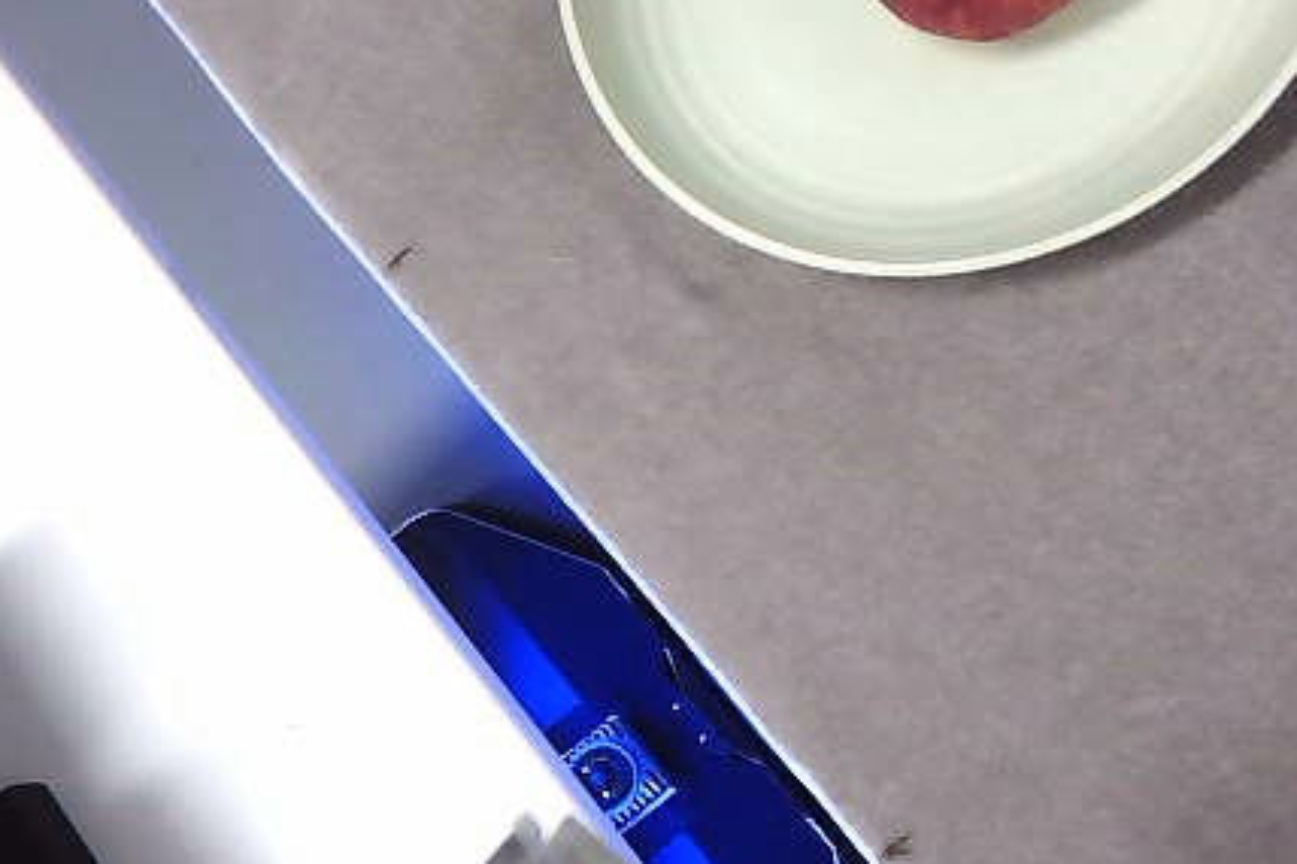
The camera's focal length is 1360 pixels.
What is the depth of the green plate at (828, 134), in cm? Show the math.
True span: about 17.9 cm
Edge pixels: (583, 75), (1292, 75)
Apparent span = 1292 - 583 = 709 px
Depth = focal length * true span / apparent span = 1360 * 17.9 / 709 = 34.3 cm
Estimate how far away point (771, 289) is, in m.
0.377
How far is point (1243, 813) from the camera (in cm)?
33.5
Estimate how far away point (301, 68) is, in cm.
41.9
